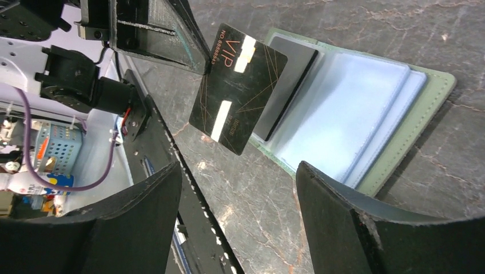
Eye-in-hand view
If you pull the card holder @ (359, 81) toward the centre of the photo, on which side of it are you, left or right?

Left

Is the card holder @ (359, 81) neither right of the centre nor in the exact middle of the photo?

No

